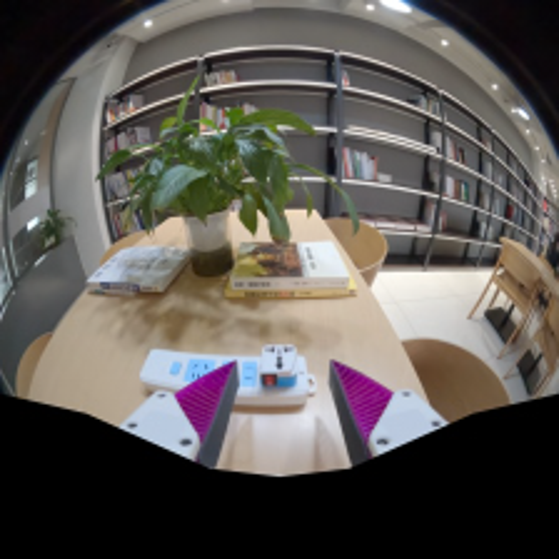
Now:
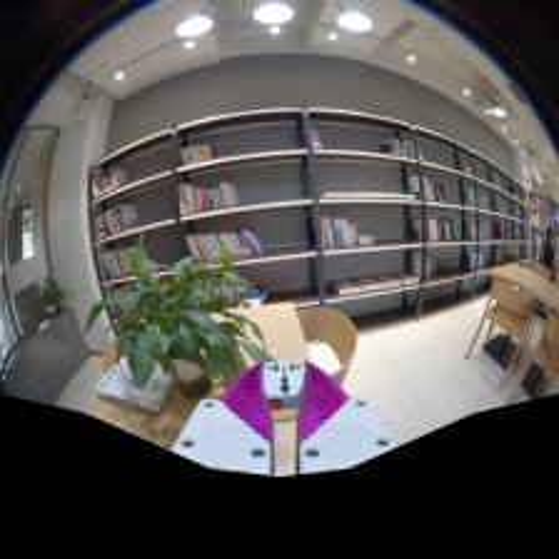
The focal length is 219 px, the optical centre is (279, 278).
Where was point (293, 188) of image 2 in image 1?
[317, 118]
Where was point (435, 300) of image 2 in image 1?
[442, 257]
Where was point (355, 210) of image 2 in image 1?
[377, 150]
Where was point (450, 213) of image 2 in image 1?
[467, 177]
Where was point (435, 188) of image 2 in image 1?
[456, 150]
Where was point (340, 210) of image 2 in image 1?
[362, 146]
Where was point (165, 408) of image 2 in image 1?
[172, 288]
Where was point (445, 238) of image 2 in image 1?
[460, 198]
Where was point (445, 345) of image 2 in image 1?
[450, 300]
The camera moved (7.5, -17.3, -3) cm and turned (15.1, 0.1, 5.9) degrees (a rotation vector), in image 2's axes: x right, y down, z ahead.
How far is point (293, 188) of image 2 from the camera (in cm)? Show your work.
Match in image 1: (317, 118)
Lens distortion: too large to triangulate
Depth ≈ 185.4 cm
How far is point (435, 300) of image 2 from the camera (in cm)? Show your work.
Match in image 1: (442, 257)
Lens distortion: too large to triangulate
Depth ≈ 217.2 cm
